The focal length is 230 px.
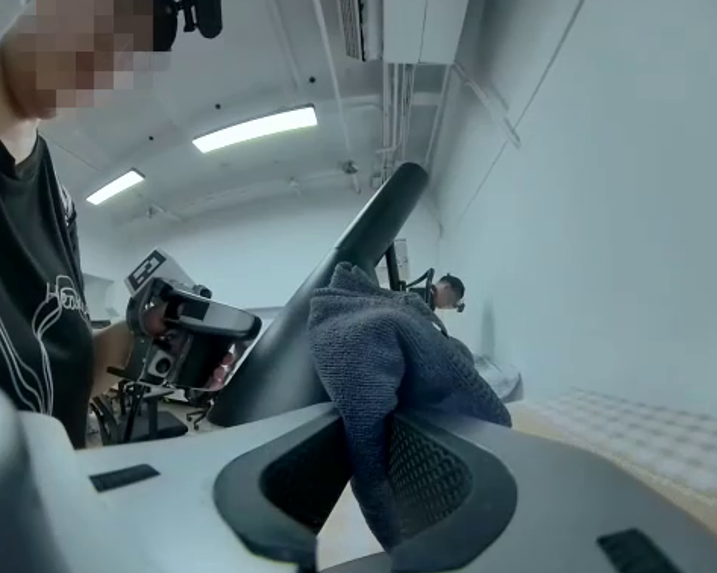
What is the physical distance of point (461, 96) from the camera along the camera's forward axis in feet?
5.109

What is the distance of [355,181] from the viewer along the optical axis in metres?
2.837

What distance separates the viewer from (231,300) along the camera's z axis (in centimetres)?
308.9

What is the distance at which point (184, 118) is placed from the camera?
1.897m

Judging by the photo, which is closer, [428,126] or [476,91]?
[476,91]

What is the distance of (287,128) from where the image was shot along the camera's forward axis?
1.754 m

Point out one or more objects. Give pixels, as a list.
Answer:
- cloth (385, 353)

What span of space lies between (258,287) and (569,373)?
3307 millimetres

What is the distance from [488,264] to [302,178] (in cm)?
240.9

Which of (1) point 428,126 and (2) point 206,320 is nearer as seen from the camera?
(2) point 206,320

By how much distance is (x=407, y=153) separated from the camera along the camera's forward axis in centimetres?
258.4

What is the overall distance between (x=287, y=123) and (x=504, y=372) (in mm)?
2563

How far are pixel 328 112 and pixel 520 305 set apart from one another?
8.345 feet

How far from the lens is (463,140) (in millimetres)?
1746

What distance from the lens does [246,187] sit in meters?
2.843

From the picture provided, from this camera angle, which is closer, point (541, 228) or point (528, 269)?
point (541, 228)

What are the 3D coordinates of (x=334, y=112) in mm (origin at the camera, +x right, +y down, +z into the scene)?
(-271, -1860, 2115)

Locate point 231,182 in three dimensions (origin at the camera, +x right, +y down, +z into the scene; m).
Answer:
(-1.821, -1.481, 2.890)
